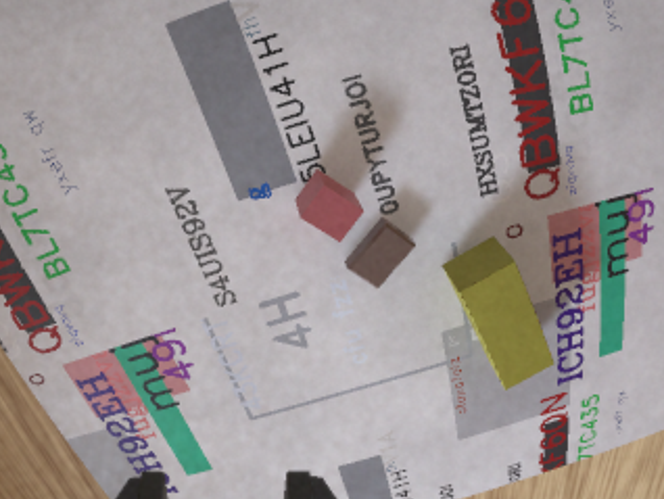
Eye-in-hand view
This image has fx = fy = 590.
- Let me know the depth of the surface at <46, 222>.
- 275 mm.
- Checking: how far is the block located at <328, 205> from my camera right now?
- 269 mm.
- farther from camera: the surface at <658, 132> than the surface at <368, 470>? (Y/N)
- N.
- Tell me the distance from the camera to the surface at <316, 418>.
- 354 mm.
- Quick check: how far is the surface at <658, 132> from the surface at <86, 439>?
- 397 mm.
- The surface at <86, 439> — depth?
- 337 mm.
- How far is the surface at <627, 184> from where the picture was taken?
- 313 mm.
- How far away does the surface at <395, 493> sit from the point where this was shot?
- 395 mm.
